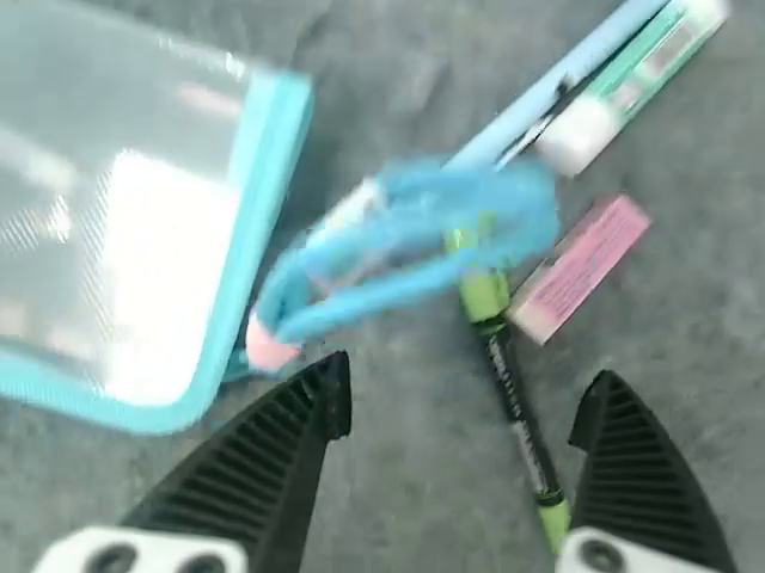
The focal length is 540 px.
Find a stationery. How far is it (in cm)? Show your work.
Pixel: (580, 266)
Edge pixels: (520, 328), (635, 203)
Span in pixels = √((635 - 520)² + (328 - 203)²) = 170 px
Actual span ≈ 6.0 cm
Depth = focal length · actual span / span in pixels = 540 · 6.0 / 170 = 19.1 cm
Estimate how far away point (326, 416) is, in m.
0.117
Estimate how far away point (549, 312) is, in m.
0.184
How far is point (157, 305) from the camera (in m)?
0.182
